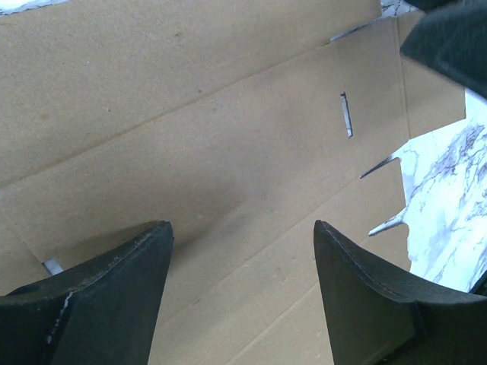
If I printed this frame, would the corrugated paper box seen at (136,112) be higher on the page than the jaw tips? yes
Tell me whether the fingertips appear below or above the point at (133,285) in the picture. above
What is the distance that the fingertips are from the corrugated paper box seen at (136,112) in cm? 6.6
